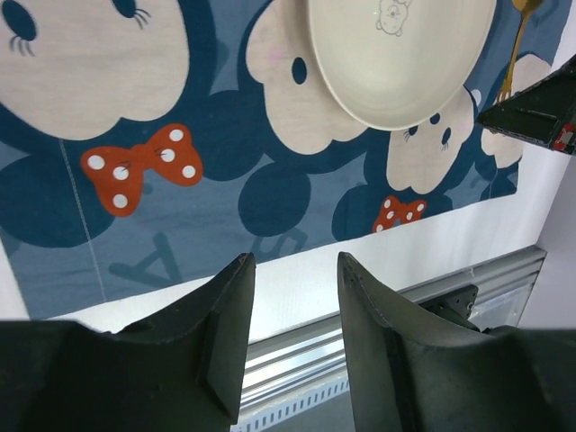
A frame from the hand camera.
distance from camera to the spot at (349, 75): 29.6 cm.
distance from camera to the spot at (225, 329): 9.1 cm.
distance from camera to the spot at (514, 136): 32.8 cm.
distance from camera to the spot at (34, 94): 20.4 cm.
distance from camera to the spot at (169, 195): 26.9 cm.
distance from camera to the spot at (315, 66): 28.1 cm.
